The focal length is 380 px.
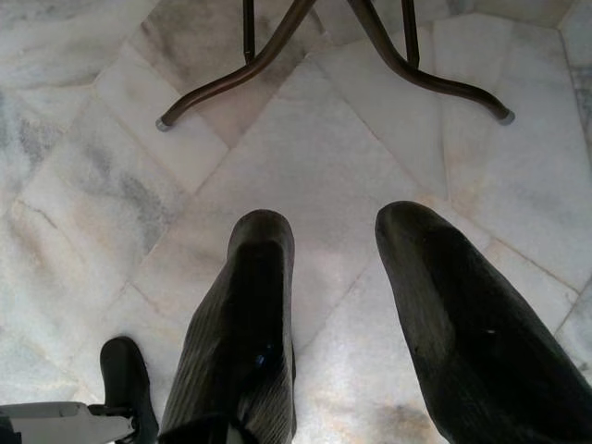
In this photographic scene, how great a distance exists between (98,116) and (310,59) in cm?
42.4

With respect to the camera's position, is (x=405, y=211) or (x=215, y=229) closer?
(x=405, y=211)

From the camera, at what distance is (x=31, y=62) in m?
0.765

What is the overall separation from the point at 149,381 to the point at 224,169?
389 millimetres

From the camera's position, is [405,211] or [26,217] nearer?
[405,211]

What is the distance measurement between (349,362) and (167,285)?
339 mm

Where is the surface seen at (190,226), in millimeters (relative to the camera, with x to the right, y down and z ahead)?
(-191, 14, 671)

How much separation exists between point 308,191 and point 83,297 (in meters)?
0.443

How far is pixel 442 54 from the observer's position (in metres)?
0.693

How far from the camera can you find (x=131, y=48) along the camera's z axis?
75.0cm

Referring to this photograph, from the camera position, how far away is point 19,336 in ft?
2.168

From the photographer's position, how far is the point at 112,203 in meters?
0.688

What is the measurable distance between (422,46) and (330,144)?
0.840ft

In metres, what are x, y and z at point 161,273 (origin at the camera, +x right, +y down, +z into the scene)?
(-0.240, 0.097, 0.662)

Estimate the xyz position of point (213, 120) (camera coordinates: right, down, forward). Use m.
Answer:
(-0.157, -0.184, 0.702)

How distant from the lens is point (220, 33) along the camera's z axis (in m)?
0.740

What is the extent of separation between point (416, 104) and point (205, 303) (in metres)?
0.697

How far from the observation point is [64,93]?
2.428 ft

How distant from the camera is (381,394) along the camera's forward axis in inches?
24.31

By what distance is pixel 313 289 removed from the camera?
645 millimetres

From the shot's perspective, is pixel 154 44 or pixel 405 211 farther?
pixel 154 44
